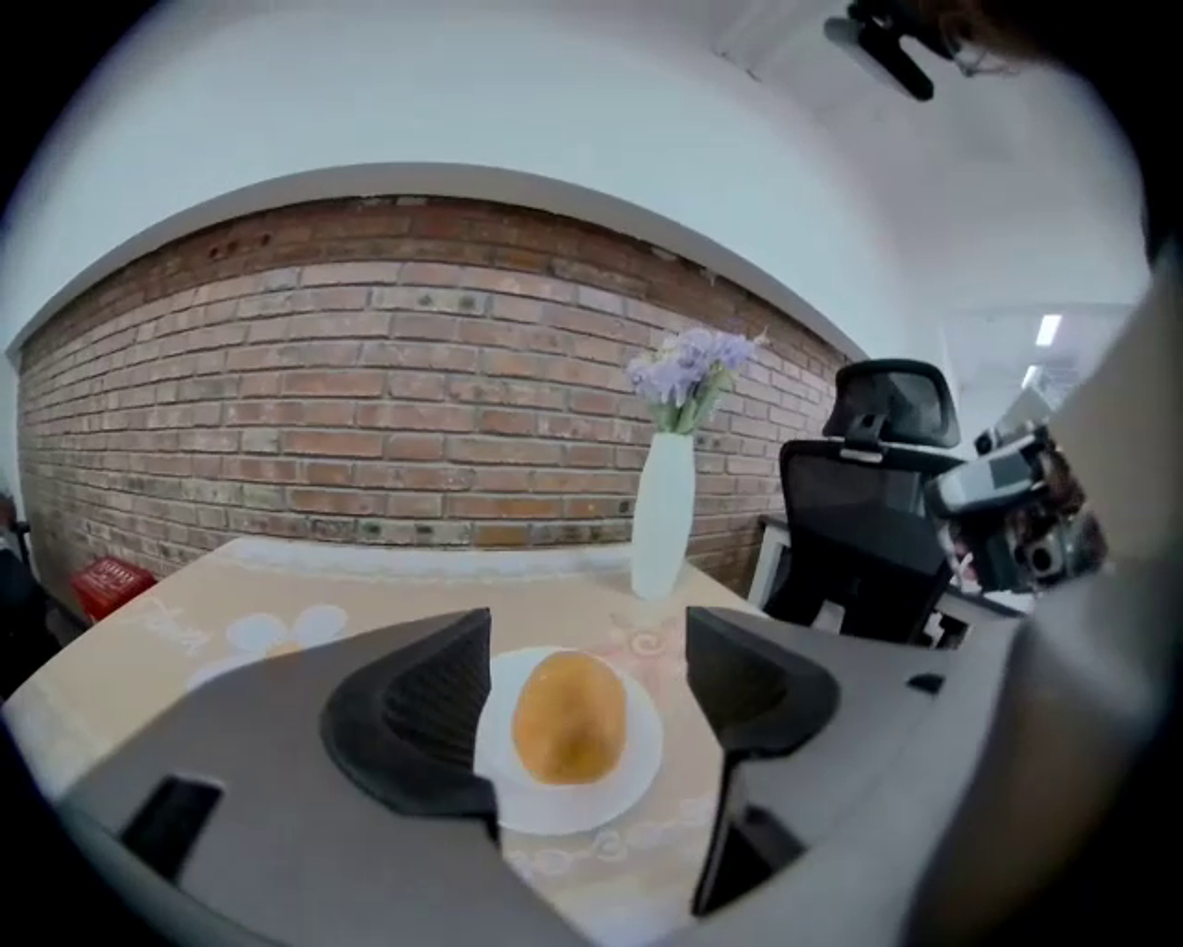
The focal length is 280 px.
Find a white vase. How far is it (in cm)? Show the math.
Position in the image: (662, 515)
Edges: (635, 513), (692, 519)
Size in the image = √((692 - 635)² + (519 - 513)²) = 57 px
Physical size ≈ 7.2 cm
Distance = focal length × physical size / size in the image = 280 × 7.2 / 57 = 35.4 cm
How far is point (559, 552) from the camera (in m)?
0.468
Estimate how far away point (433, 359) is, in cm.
48.3
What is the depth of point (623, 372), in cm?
62.2
